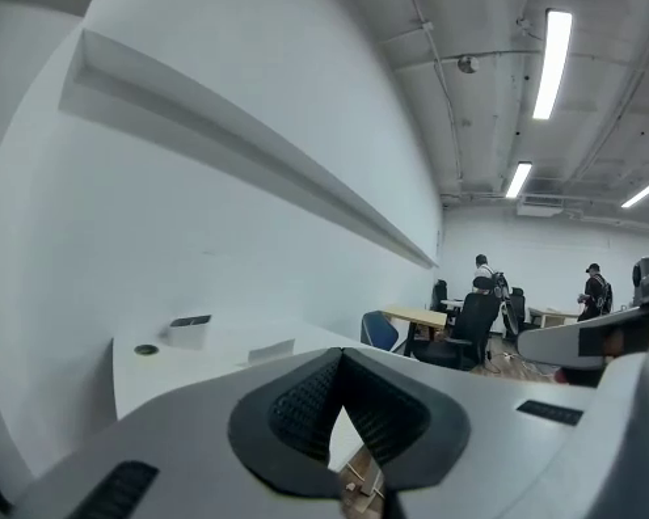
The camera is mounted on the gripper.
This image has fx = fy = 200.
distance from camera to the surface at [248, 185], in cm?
The surface at [248, 185] sits about 66.2 cm away.
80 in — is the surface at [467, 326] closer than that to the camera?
Yes
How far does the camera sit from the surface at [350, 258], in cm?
Somewhere near 122.1 cm.
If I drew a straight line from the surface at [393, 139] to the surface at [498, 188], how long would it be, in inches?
Around 115.9 in, point to point.
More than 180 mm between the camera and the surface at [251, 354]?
Yes
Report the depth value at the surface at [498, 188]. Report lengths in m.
Around 2.640 m.
